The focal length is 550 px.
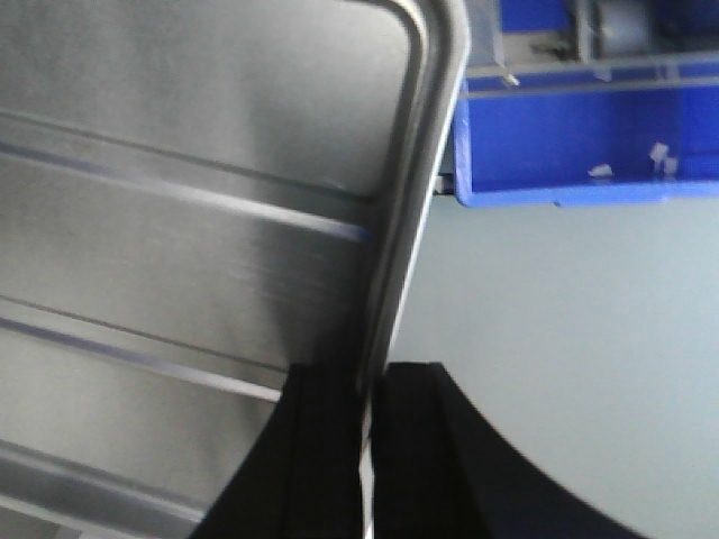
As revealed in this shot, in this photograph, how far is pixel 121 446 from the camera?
0.145 meters

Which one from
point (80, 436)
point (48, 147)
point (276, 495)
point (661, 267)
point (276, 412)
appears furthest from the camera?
point (661, 267)

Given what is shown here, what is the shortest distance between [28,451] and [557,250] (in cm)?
85.0

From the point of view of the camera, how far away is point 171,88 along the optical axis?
112 millimetres

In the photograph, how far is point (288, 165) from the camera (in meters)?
0.113

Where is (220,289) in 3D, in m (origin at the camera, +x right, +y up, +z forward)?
(-0.030, -0.008, 0.123)

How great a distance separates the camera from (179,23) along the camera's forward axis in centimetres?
10.8

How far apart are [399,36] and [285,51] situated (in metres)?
0.022

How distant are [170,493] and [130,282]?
61 mm

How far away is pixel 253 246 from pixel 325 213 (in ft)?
0.057

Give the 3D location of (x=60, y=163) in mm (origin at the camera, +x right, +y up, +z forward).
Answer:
(-64, 19, 120)

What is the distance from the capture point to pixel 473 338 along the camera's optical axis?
3.034ft

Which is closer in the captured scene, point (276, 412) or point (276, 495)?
point (276, 495)

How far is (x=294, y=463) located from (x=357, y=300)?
43 mm

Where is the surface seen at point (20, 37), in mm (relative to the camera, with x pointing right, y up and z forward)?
(-69, 44, 114)

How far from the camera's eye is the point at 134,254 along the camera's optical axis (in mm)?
124

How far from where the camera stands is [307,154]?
0.112 m

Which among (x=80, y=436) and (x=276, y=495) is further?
(x=80, y=436)

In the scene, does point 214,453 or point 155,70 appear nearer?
point 155,70

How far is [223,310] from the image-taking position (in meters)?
0.125

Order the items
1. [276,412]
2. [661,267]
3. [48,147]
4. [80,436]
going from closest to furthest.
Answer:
[276,412] < [48,147] < [80,436] < [661,267]

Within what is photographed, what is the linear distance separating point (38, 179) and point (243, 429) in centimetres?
7.4

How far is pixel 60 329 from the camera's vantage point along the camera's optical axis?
0.134 metres
